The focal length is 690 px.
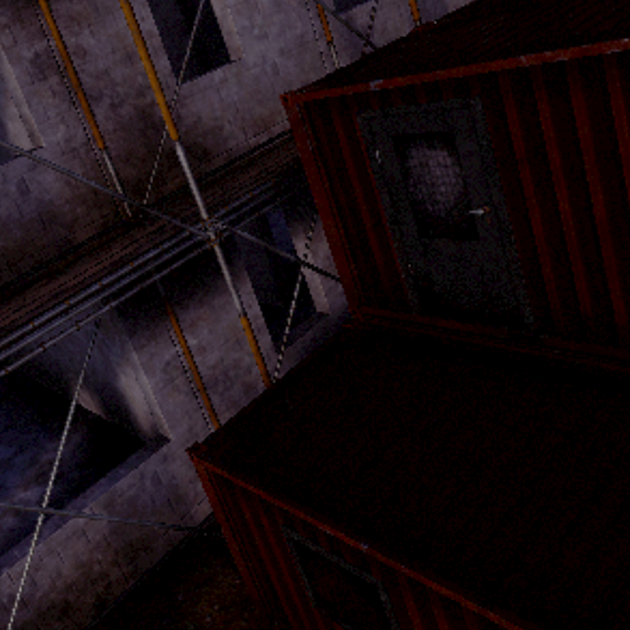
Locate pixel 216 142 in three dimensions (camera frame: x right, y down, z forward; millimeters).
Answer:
(-1307, -2268, 8675)

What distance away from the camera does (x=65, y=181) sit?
23.9ft

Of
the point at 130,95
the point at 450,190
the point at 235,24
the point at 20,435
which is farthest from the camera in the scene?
the point at 20,435

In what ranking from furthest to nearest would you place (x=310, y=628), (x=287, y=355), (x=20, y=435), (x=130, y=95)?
(x=20, y=435) → (x=287, y=355) → (x=130, y=95) → (x=310, y=628)

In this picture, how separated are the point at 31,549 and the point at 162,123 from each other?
5059 mm

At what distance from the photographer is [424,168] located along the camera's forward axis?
6226 millimetres

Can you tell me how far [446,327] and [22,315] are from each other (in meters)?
4.10

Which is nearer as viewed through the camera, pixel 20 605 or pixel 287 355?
pixel 20 605

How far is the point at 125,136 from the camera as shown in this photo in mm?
7730

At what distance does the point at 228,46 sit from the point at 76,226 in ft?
11.1

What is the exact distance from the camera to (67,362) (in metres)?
11.8

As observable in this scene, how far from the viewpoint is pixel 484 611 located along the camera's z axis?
450cm

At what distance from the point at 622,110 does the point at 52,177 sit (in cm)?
547

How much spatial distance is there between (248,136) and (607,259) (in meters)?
5.03

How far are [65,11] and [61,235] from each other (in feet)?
8.21

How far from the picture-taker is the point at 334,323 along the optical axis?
35.1ft

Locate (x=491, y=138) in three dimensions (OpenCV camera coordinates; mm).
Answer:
(1377, -1442, 5622)

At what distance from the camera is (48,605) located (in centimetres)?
795

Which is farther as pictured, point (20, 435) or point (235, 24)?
point (20, 435)

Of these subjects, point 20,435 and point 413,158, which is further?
point 20,435

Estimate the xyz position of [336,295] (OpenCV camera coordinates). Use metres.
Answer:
(0.27, -0.35, 10.65)

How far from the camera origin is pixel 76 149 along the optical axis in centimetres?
732

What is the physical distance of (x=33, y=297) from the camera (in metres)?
6.26
